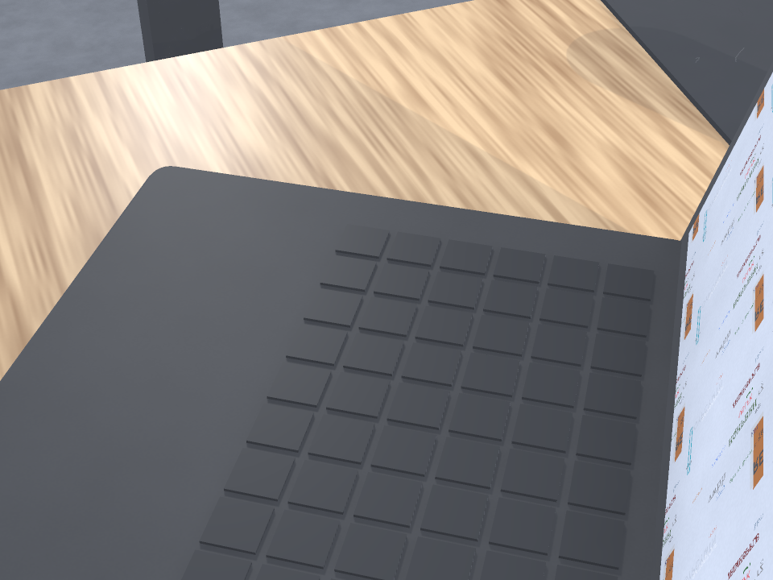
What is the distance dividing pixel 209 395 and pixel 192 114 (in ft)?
0.619

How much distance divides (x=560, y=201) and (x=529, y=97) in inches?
3.17

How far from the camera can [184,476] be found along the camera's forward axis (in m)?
0.333

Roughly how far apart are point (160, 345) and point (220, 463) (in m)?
0.057

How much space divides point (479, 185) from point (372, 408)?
0.476 feet

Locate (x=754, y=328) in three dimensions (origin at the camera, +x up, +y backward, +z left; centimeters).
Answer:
(-0.9, -28.8, -9.1)

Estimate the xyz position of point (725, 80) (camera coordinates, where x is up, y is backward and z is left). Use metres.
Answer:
(0.095, -0.529, -0.154)

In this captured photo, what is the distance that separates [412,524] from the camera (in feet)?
1.051

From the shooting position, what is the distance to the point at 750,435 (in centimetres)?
26.3

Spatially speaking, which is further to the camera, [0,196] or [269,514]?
[0,196]

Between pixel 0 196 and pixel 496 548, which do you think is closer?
pixel 496 548

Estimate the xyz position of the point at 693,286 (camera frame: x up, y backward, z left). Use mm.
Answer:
(1, -373, -98)

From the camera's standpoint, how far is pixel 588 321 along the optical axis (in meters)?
0.384

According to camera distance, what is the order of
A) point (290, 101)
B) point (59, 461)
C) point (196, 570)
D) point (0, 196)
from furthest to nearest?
point (290, 101), point (0, 196), point (59, 461), point (196, 570)

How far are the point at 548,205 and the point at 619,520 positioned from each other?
0.168m

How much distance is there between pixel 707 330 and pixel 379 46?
275 mm

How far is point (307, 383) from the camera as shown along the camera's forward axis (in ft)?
1.187

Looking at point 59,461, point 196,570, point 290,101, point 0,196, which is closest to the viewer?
point 196,570

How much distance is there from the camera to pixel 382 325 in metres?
0.382

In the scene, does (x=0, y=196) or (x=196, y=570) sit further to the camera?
(x=0, y=196)

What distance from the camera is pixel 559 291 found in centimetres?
39.6

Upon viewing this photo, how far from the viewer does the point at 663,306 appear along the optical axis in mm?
392

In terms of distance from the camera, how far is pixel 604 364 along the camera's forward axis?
36.8cm
